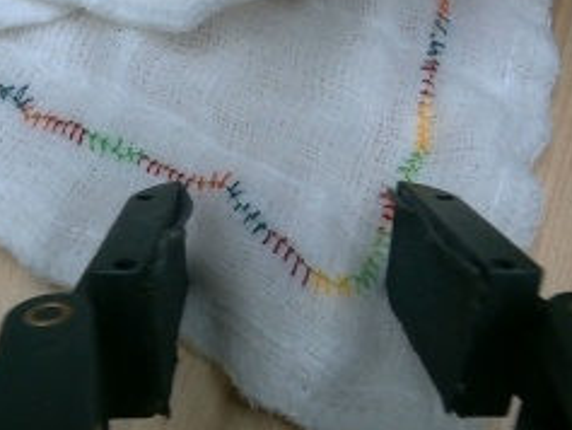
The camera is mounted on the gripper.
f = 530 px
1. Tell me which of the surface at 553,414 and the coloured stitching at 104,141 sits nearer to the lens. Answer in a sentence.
From the camera's viewpoint, the closer of the surface at 553,414 and the coloured stitching at 104,141 is the surface at 553,414.
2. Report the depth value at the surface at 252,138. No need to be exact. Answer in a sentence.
The surface at 252,138 has a depth from the camera of 11cm.
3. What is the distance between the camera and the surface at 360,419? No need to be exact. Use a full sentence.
The distance between the camera and the surface at 360,419 comes out to 9cm.
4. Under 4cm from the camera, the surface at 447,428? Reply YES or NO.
NO
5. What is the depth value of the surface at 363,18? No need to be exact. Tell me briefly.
The surface at 363,18 appears at a camera distance of 13cm.
